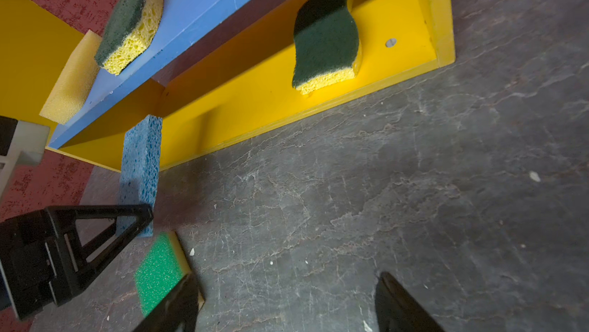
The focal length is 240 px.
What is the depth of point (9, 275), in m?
0.162
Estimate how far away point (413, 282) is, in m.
0.163
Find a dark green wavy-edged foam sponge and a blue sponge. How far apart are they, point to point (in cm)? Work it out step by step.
Dark green wavy-edged foam sponge: pixel (326, 33), depth ≈ 24.8 cm
Blue sponge: pixel (136, 182), depth ≈ 25.4 cm
Difference across the image ≈ 24.3 cm
Depth difference = 25.4 - 24.8 = 0.6 cm
Straight-line distance = √(difference across the image² + depth difference²) = √(24.3² + 0.6²) = 24.3 cm
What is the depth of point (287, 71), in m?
0.302
